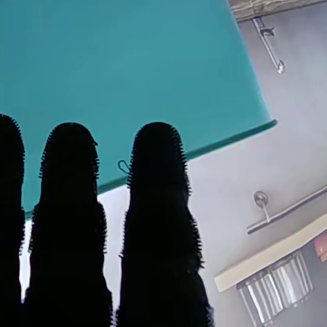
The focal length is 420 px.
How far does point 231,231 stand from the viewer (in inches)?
32.35

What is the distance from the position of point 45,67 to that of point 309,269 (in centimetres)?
82.6

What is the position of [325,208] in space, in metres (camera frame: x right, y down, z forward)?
(0.326, 0.090, 0.984)

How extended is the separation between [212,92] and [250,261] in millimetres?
601

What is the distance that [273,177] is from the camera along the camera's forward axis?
901 millimetres

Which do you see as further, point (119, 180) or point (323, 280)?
point (323, 280)

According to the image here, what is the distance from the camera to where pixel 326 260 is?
96.8cm

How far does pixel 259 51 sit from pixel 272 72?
0.173ft

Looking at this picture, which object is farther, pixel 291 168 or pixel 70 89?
pixel 291 168

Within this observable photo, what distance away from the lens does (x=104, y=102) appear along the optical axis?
0.818ft

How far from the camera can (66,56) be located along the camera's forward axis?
24.0 centimetres

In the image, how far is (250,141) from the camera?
0.88 m

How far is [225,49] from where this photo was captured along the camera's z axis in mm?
315

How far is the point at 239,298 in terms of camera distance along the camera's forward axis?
0.82m

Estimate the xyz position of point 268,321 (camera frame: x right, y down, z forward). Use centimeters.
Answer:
(18.3, 29.1, 85.6)

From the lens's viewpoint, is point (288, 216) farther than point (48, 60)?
Yes

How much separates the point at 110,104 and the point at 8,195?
0.525 ft
